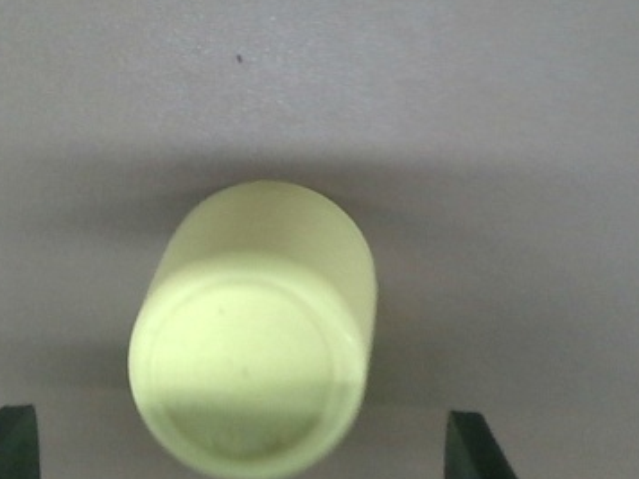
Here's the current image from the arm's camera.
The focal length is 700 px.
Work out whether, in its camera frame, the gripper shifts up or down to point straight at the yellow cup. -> up
